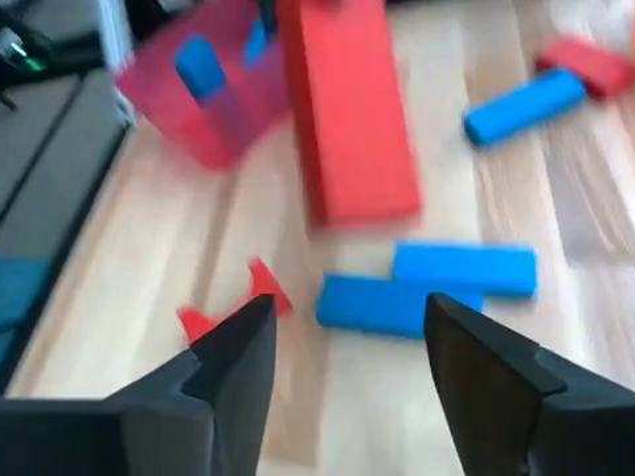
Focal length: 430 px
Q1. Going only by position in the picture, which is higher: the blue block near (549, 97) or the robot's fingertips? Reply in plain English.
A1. The blue block near (549, 97) is higher in the picture.

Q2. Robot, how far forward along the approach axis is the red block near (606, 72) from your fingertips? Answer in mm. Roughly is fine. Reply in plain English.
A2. Approx. 207 millimeters.

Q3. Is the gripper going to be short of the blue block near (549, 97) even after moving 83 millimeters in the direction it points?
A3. yes

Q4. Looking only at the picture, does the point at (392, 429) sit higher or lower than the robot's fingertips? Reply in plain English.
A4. The point at (392, 429) is lower in the picture.

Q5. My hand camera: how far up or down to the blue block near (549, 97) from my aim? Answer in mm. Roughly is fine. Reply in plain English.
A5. Offset is 46 millimeters up.

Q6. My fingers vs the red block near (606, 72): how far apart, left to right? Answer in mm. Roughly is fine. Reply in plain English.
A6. 186 millimeters to the right, more or less.

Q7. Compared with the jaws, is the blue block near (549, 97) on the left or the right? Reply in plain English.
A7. Right, that's it.

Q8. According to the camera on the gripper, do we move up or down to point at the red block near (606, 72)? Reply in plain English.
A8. Up in the wrist-cam view.

